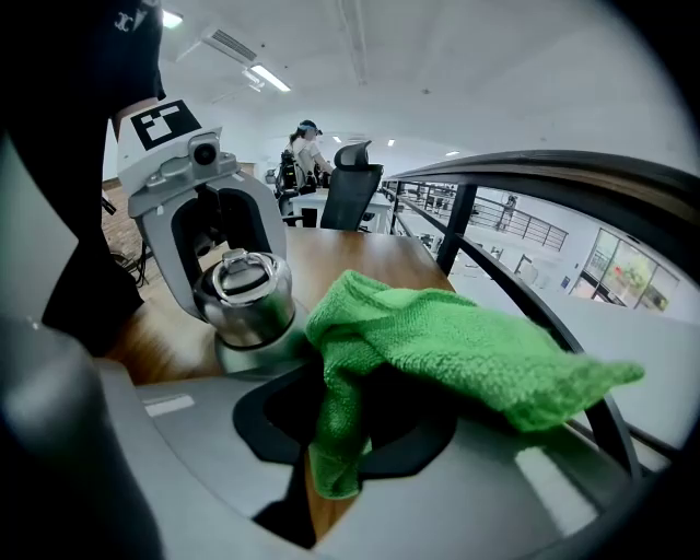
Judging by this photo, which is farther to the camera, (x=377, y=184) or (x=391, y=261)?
(x=377, y=184)

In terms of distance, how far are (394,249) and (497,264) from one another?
0.266 meters

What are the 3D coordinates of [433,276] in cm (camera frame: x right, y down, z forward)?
(19.1, 0.5, 34.8)

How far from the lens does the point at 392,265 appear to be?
1.267 ft

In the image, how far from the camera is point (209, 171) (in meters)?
0.103

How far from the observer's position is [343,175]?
1.052 metres

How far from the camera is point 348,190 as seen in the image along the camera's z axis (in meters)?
1.014

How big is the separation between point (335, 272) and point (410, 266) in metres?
0.183

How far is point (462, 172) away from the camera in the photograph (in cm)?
36.7

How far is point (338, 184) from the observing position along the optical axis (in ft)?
3.613

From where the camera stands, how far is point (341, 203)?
1.071 metres

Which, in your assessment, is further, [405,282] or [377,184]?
[377,184]

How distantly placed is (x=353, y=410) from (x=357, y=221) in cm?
95.8

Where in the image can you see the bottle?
(246,295)

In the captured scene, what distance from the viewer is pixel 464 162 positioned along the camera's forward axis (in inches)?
13.84

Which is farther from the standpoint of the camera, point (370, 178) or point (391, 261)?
point (370, 178)

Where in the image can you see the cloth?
(438,339)

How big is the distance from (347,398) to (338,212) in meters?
1.144

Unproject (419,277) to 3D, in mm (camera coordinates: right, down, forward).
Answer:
(153, 7, 342)
